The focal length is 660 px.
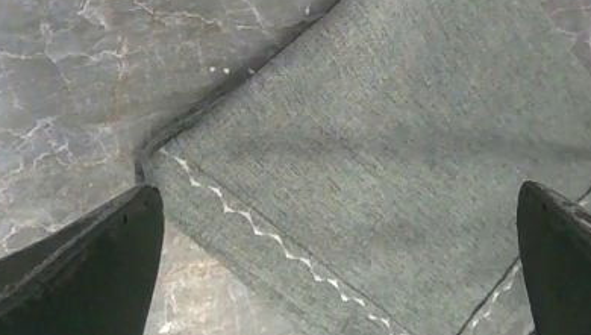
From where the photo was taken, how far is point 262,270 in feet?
1.17

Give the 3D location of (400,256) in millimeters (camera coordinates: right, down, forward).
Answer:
(63, 53, 391)

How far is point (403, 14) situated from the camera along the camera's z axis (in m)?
0.37

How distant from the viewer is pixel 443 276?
405mm

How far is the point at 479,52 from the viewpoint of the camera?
399mm

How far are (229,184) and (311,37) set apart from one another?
0.09 meters

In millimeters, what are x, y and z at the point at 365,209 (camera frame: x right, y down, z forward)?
(41, 24, 377)

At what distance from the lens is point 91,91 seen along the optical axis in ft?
1.01

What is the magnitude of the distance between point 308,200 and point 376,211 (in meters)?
0.04

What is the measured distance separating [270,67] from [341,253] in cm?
11.3

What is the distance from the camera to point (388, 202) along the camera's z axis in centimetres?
38.3

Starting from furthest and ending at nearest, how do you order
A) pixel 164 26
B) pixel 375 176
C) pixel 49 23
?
1. pixel 375 176
2. pixel 164 26
3. pixel 49 23

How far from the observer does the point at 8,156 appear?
0.979 ft

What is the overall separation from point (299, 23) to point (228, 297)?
5.86 inches

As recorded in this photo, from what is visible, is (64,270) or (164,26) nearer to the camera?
(64,270)

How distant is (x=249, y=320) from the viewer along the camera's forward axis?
0.36 metres

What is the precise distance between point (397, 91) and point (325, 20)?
62 mm

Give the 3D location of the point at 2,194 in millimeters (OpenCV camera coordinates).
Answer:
(-128, 11, 300)

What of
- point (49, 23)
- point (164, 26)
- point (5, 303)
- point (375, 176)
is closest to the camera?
point (5, 303)

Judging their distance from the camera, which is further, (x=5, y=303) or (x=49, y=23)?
(x=49, y=23)

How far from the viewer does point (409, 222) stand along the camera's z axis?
0.39 m

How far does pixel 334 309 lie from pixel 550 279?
0.26 m

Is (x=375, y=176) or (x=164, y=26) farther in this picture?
(x=375, y=176)
